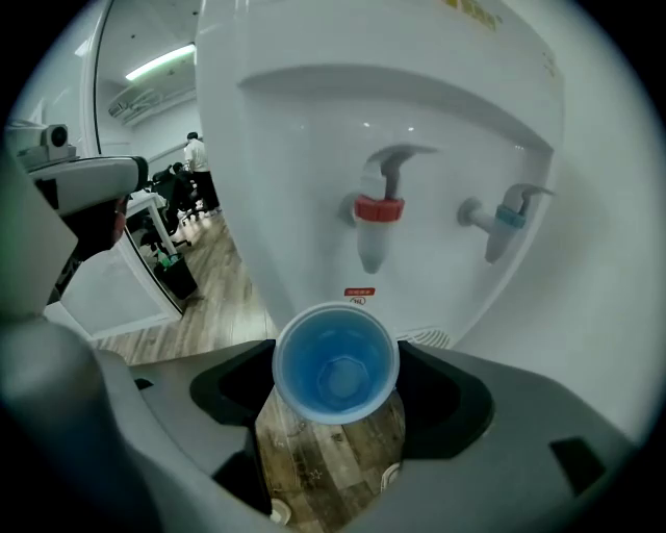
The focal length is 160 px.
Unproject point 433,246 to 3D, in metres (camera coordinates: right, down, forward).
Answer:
(0.100, -0.020, 0.142)

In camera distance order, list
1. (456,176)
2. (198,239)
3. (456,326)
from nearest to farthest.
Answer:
(456,176) < (456,326) < (198,239)

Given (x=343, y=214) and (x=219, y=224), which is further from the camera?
(x=219, y=224)

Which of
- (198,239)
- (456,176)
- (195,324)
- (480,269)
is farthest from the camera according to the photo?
(198,239)

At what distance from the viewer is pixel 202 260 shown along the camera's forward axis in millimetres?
1254

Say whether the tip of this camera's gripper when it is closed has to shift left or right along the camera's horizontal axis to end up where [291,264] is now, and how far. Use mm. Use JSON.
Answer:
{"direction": "left", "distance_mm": 31}

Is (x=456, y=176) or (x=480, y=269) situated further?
(x=480, y=269)

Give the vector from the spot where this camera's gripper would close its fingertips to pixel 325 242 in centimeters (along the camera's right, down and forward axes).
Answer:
(0.0, -7.3, 2.4)

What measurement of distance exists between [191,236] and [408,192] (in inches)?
102.29

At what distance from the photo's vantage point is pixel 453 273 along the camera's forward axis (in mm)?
160

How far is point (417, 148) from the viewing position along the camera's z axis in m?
0.10

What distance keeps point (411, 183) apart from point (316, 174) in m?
0.07

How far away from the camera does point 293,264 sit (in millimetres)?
138

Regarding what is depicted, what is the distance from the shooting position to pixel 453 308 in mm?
189

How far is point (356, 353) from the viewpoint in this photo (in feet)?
0.30

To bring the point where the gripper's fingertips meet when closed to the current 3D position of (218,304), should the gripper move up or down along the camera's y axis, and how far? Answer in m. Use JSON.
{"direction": "down", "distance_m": 0.193}

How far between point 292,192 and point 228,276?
1.24 m

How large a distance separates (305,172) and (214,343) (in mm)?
932

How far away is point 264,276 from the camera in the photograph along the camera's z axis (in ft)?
0.45

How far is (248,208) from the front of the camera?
0.350ft

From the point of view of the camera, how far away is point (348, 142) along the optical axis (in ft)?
0.30

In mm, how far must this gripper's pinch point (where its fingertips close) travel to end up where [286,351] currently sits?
37

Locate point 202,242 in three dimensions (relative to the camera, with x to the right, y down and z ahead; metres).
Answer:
(-1.603, -0.287, 1.578)

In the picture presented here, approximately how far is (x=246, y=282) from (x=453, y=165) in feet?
3.84

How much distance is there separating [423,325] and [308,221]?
21.5cm

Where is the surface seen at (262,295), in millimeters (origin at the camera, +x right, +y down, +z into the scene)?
(-69, 29, 144)

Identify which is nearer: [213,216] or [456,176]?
[456,176]
